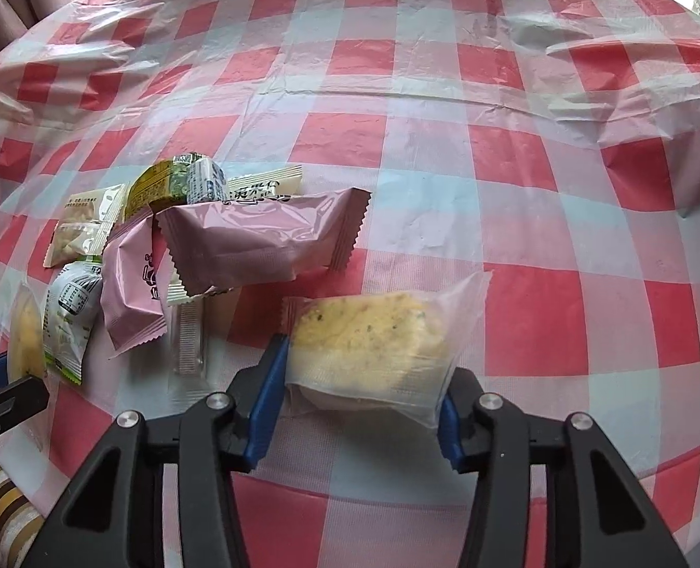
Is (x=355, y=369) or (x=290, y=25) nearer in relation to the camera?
(x=355, y=369)

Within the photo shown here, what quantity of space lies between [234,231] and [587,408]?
0.551ft

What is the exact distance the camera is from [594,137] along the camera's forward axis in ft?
0.573

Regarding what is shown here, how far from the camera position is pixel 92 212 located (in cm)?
16.5

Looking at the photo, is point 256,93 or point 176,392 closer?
point 176,392

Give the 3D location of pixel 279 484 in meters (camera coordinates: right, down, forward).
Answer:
(-0.028, 0.081, 0.108)

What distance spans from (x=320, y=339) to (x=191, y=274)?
0.178 feet

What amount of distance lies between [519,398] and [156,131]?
1.029 ft

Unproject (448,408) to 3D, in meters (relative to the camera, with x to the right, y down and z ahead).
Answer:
(0.027, 0.035, 0.081)

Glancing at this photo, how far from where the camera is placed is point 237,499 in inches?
4.11

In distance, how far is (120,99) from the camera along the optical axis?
263 mm

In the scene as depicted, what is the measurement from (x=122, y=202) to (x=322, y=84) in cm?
17.6

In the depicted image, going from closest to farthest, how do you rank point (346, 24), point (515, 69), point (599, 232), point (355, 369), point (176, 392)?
point (355, 369)
point (176, 392)
point (599, 232)
point (515, 69)
point (346, 24)

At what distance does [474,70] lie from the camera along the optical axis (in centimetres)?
20.7

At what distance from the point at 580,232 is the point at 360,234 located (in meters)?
0.128

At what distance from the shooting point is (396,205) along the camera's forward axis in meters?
0.162

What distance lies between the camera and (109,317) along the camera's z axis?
11.9 centimetres

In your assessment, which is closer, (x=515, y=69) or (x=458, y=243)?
(x=458, y=243)

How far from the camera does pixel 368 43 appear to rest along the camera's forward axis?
229mm

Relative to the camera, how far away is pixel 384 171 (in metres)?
0.173

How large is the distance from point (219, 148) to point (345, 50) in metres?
0.148

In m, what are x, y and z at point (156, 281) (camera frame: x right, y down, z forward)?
(-0.105, 0.001, 0.151)

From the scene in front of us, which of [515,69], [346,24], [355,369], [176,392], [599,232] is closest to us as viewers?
[355,369]
